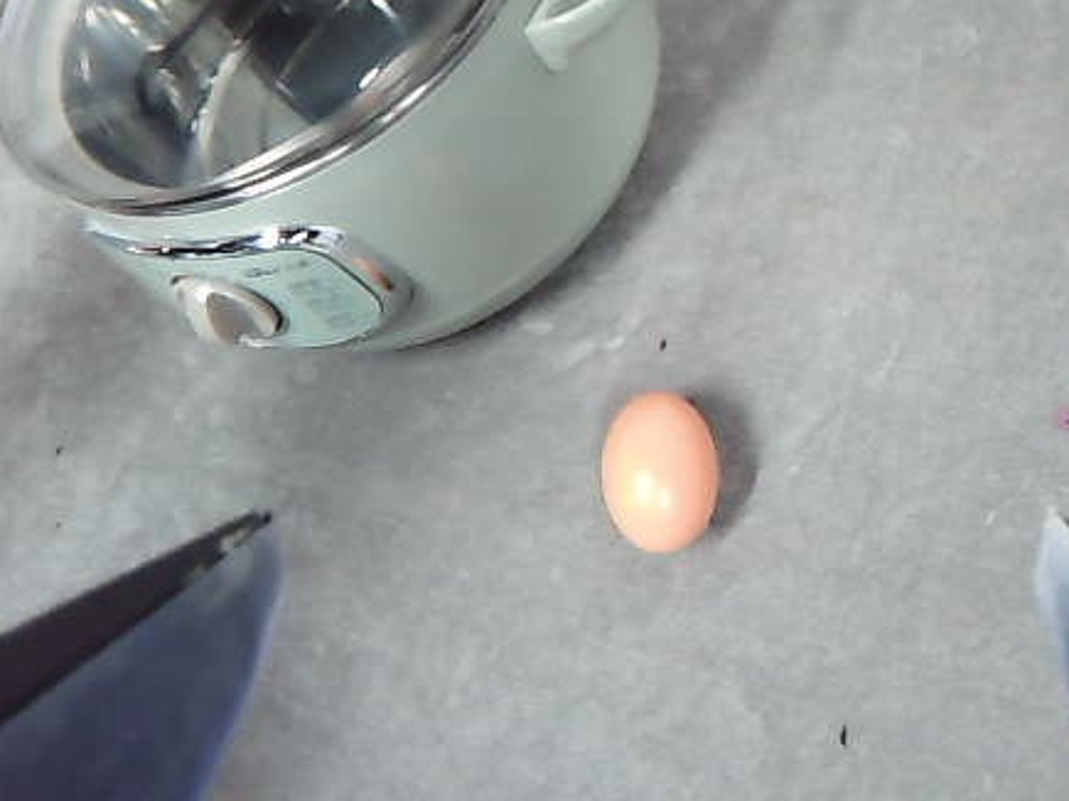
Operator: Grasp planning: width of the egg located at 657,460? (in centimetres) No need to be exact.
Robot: The width across the egg located at 657,460 works out to 4 centimeters.
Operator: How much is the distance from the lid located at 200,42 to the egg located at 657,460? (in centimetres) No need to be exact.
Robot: The segment joining the lid located at 200,42 and the egg located at 657,460 has a length of 28 centimeters.
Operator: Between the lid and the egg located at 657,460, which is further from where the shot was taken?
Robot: For the egg located at 657,460 versus the lid, the deeper object is the lid.
